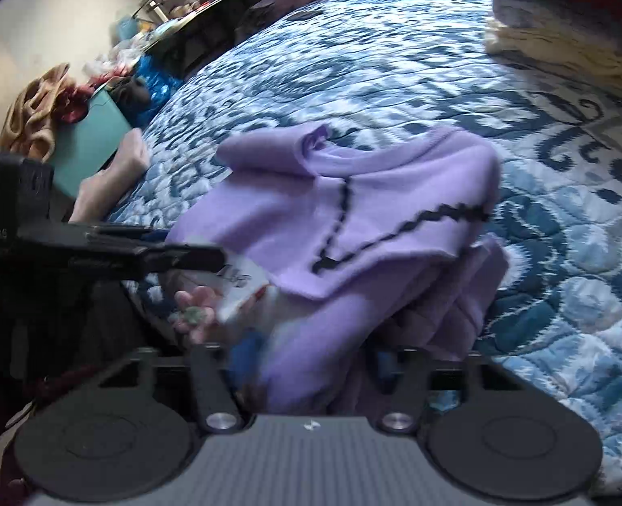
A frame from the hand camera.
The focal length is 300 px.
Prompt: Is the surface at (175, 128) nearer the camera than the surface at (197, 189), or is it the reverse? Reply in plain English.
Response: Closer: the surface at (197, 189)

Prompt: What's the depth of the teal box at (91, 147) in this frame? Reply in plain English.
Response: I'd estimate 1006 mm.

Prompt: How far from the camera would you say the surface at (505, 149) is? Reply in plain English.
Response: It's about 240 mm away.

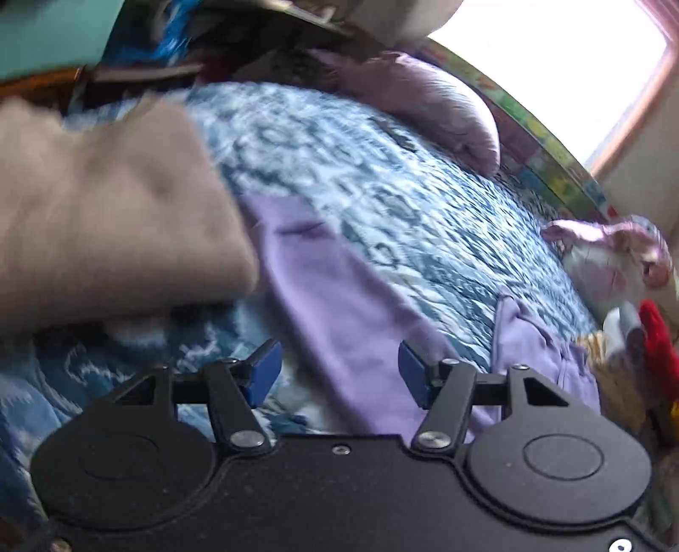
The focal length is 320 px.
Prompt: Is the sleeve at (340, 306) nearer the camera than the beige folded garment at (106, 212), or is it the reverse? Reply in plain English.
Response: Closer: the beige folded garment

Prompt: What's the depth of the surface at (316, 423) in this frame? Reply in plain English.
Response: I'd estimate 187 mm.

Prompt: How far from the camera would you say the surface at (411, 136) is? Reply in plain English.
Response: It's about 975 mm away.

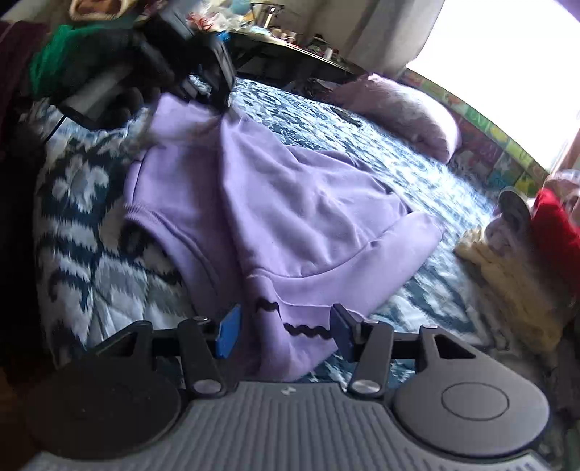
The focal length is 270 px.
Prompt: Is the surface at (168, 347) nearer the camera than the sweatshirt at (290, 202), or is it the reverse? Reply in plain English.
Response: Closer: the surface at (168, 347)

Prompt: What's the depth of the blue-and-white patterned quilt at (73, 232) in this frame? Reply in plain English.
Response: I'd estimate 182 mm.

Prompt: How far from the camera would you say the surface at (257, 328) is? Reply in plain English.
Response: It's about 161 mm away.

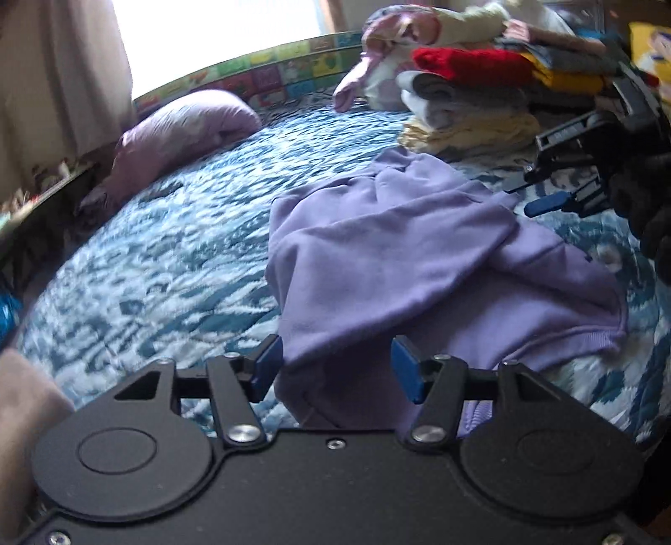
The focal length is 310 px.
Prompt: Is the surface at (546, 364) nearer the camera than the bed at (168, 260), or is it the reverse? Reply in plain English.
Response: Closer: the surface at (546, 364)

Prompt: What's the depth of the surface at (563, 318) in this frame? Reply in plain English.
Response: I'd estimate 193 mm.

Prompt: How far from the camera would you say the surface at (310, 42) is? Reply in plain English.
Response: It's about 1451 mm away.

